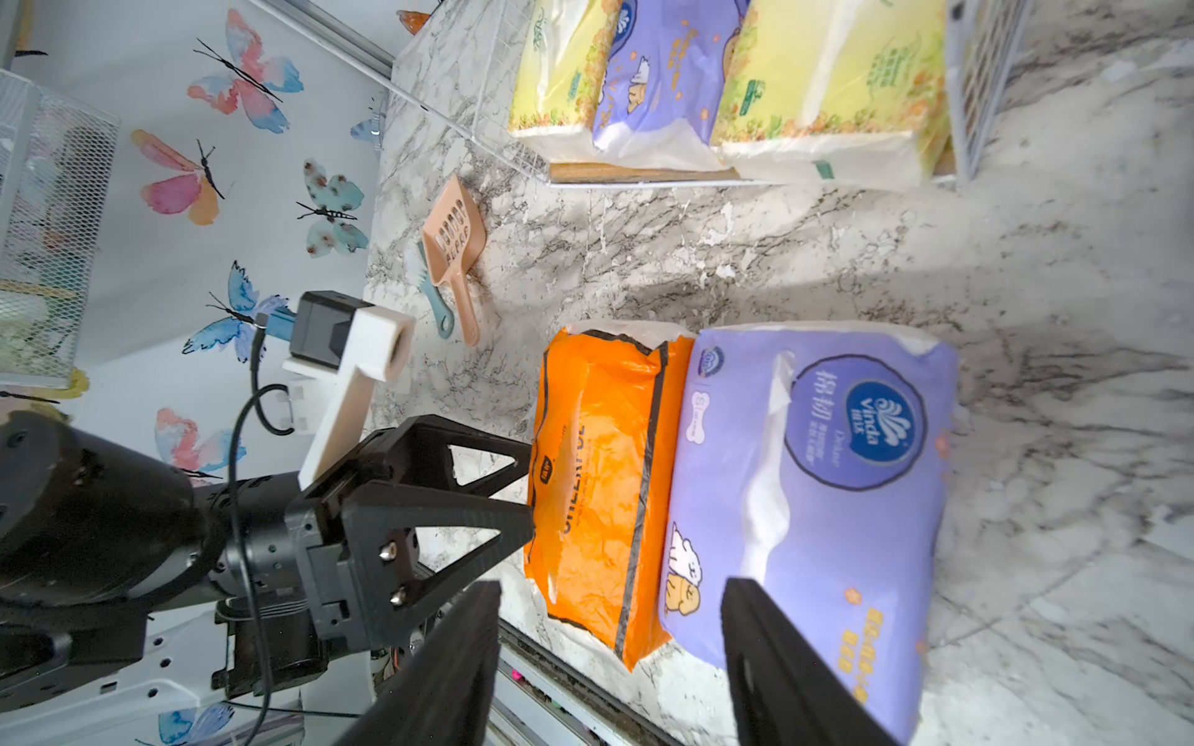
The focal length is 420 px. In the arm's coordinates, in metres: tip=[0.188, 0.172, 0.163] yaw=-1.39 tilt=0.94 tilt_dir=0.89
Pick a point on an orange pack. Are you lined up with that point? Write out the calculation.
Orange pack: pixel (611, 379)
Spot straight below the gripper: (756, 549)
Offset right in the picture: about -0.062 m
Offset up in the picture: about 0.067 m
Picture right, in the arm's axes = (cos(yaw), sin(yaw)) = (cos(-1.39), sin(-1.39)) = (0.180, -0.984)
Picture up, in the arm's axes = (-sin(yaw), cos(yaw)) = (0.984, 0.180)
Move = offset right * picture right + offset up * picture up = -0.062 * (0.180, -0.984) + 0.067 * (0.984, 0.180) = (0.055, 0.073) m
Target = tip + move = (0.188, 0.172) + (0.055, 0.073) = (0.243, 0.245) m
Length of the move = sqrt(0.055^2 + 0.073^2) = 0.091 m
Lined up (within 0.02 m)? 0.091 >= 0.02, so no
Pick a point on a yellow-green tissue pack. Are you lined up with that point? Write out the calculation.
Yellow-green tissue pack: pixel (835, 112)
Spot straight below the gripper: (756, 549)
Offset right in the picture: about 0.041 m
Offset up in the picture: about 0.162 m
Picture right, in the arm's axes = (cos(yaw), sin(yaw)) = (cos(-1.39), sin(-1.39)) = (0.180, -0.984)
Picture up, in the arm's axes = (-sin(yaw), cos(yaw)) = (0.984, 0.180)
Move = offset right * picture right + offset up * picture up = 0.041 * (0.180, -0.984) + 0.162 * (0.984, 0.180) = (0.167, -0.011) m
Target = tip + move = (0.188, 0.172) + (0.167, -0.011) = (0.355, 0.161) m
Length of the move = sqrt(0.167^2 + (-0.011)^2) = 0.167 m
Lined up (within 0.02 m)? 0.167 >= 0.02, so no
